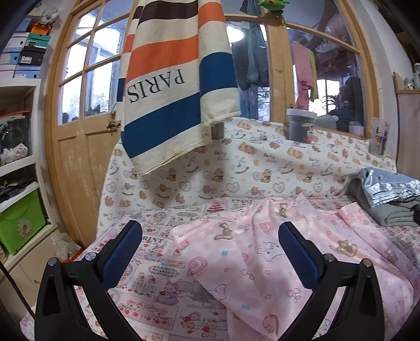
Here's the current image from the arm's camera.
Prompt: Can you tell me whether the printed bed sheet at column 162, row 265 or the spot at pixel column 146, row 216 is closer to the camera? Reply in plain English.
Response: The printed bed sheet at column 162, row 265, I think.

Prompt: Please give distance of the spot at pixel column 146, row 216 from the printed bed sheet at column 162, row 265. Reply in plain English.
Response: Looks like 15.5 centimeters.

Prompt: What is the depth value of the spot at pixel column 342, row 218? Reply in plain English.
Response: It's roughly 26.2 centimeters from the lens.

